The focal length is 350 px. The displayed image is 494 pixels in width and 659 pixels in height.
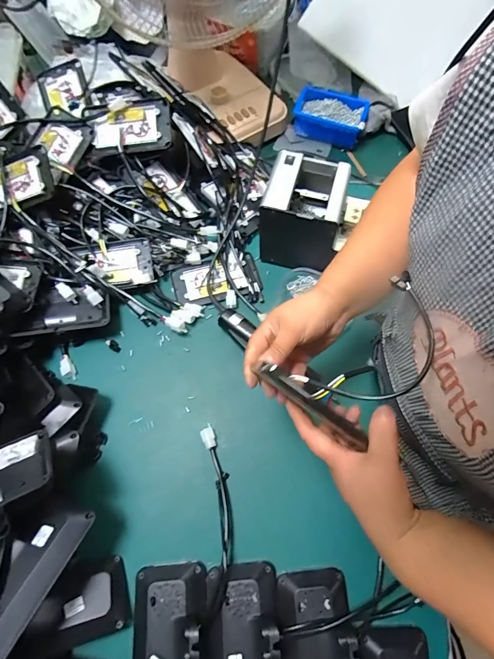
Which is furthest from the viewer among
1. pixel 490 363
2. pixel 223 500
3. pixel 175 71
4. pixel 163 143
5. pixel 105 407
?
pixel 175 71

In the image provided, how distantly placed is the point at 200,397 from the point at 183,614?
0.950ft

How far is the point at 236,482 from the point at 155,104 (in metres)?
0.645

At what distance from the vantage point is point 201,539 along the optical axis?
49.9 centimetres

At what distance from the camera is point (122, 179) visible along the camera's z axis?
26.90 inches

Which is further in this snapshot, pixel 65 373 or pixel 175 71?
pixel 175 71

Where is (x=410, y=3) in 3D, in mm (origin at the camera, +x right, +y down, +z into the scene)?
(388, -766, 853)

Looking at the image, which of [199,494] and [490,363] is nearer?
[490,363]

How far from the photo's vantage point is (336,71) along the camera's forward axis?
0.913m

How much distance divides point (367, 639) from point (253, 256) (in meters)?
0.619

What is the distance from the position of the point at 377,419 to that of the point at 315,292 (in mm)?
159

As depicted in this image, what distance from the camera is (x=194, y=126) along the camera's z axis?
71.4cm

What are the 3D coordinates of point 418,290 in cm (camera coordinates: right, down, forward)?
(15.6, -3.5, 31.4)

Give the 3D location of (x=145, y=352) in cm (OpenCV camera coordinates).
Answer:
(-17.2, 4.2, 62.3)

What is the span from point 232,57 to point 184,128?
1.076 feet

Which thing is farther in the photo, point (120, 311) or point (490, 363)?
point (120, 311)

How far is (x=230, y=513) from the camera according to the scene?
1.689 feet

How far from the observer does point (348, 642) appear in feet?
1.324

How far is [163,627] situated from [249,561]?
0.129 meters

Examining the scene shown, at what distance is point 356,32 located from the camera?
86.6cm

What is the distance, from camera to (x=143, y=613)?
0.454 meters

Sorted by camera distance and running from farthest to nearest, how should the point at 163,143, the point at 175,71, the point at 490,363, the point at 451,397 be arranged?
the point at 175,71, the point at 163,143, the point at 451,397, the point at 490,363

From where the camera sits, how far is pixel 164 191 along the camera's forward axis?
2.260ft
